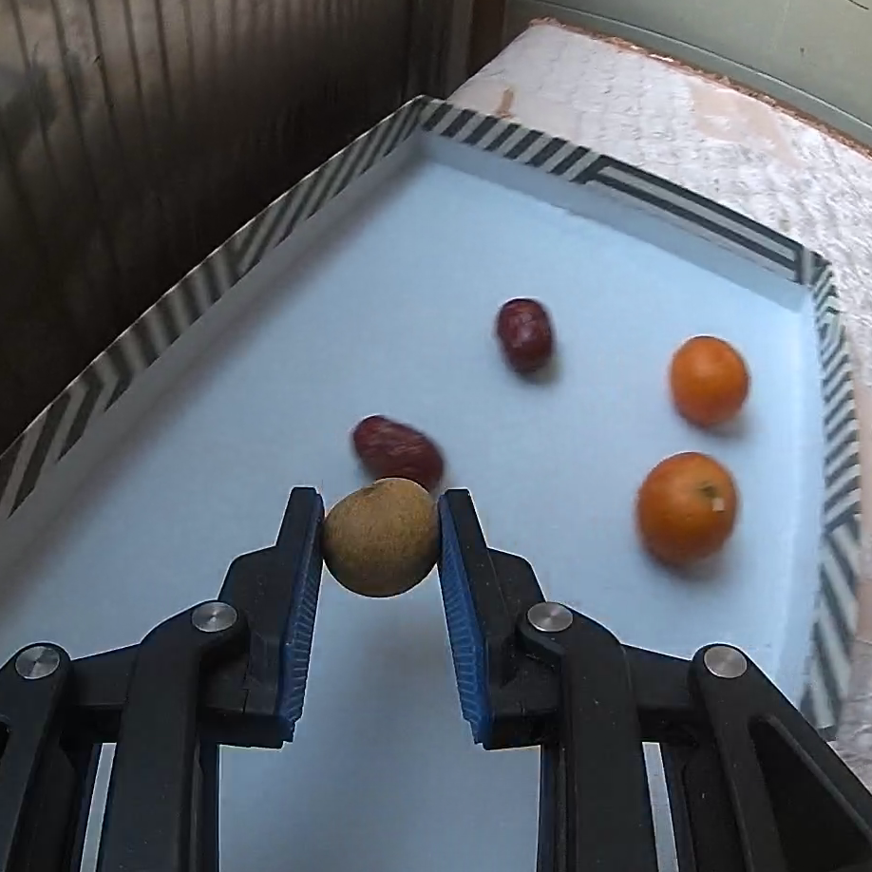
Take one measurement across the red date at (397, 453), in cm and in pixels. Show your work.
Physical size ≈ 2.7 cm
Endpoints: (352, 437), (443, 470)
Size in pixels = sqrt((443 - 352)^2 + (470 - 437)^2) = 97 px
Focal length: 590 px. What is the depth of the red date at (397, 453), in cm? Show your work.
Depth = focal length * physical size / size in pixels = 590 * 2.7 / 97 = 16.4 cm
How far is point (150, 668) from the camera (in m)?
0.07
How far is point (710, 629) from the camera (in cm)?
14.2
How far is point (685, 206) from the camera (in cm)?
24.0
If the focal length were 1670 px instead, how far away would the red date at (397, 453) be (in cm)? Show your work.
Depth = focal length * physical size / size in pixels = 1670 * 2.7 / 97 = 46.5 cm
